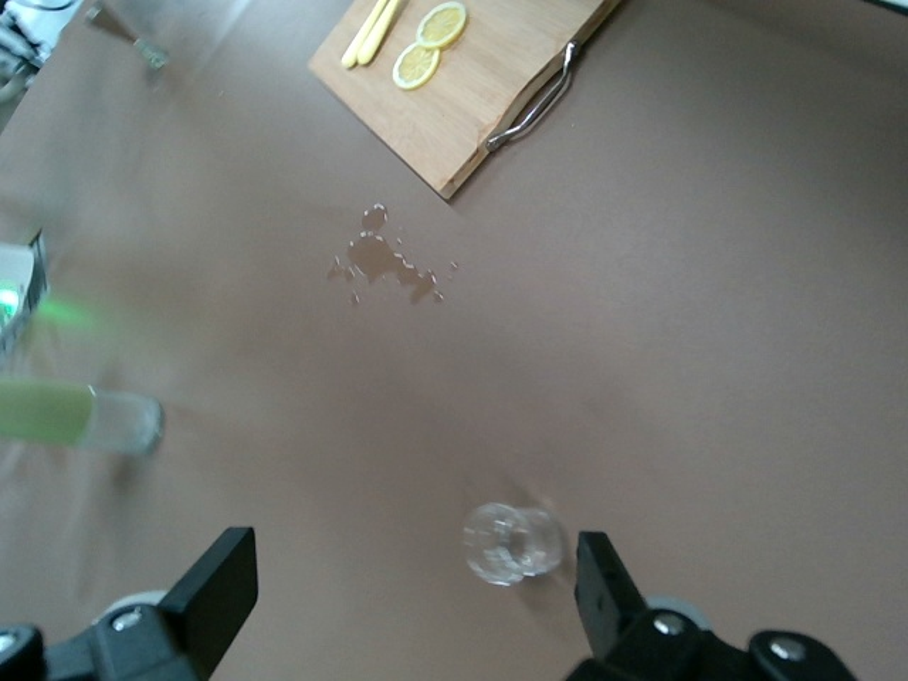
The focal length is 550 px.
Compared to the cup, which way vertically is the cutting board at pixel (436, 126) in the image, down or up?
up
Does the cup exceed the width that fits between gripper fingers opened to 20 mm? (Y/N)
Y
